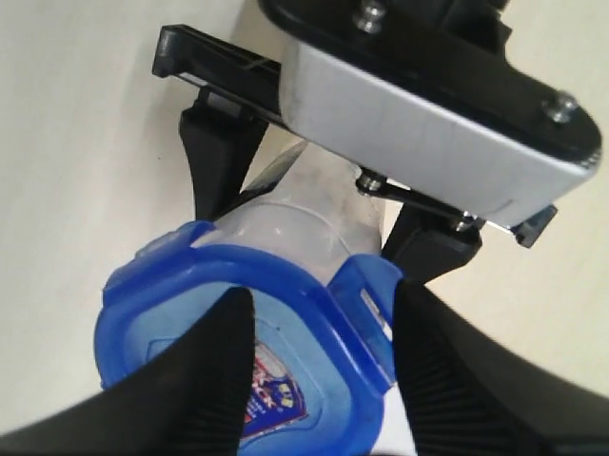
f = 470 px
Guess how far the spot at [567, 312] is from the lens.
A) 41.2 centimetres
B) 24.1 centimetres
A) 41.2 centimetres
depth from camera for the spot at [484, 393]
A) 0.9 centimetres
B) 3.4 centimetres
C) 1.8 centimetres
D) 6.5 centimetres
D) 6.5 centimetres
From the camera, how far is the spot at [103, 187]?
A) 28.7 centimetres
B) 17.1 centimetres
C) 10.1 centimetres
A) 28.7 centimetres
is the spot at [137, 437] further away than 4 centimetres from cam
A) No
B) Yes
B) Yes
Tell me how far it is between the spot at [103, 187] and the spot at [58, 309].
A) 18.9 centimetres
B) 8.6 centimetres
B) 8.6 centimetres
The spot at [514, 394] and the spot at [590, 212]: which of them is farther from the lens?
A) the spot at [590, 212]
B) the spot at [514, 394]
A) the spot at [590, 212]
What's the z-distance of the spot at [58, 309] from the camera?
A) 14.2 centimetres
B) 30.3 centimetres
B) 30.3 centimetres
